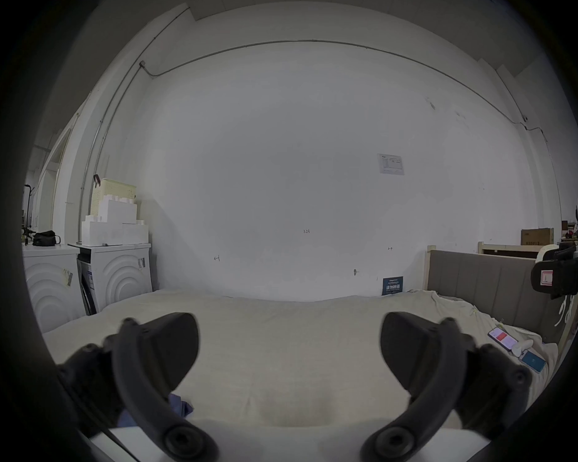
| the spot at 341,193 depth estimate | 116.1 cm |
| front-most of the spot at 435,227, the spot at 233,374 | the spot at 233,374 |
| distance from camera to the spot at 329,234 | 115.9 cm |
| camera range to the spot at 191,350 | 7.2 cm |
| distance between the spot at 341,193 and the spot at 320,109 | 73.3 cm |
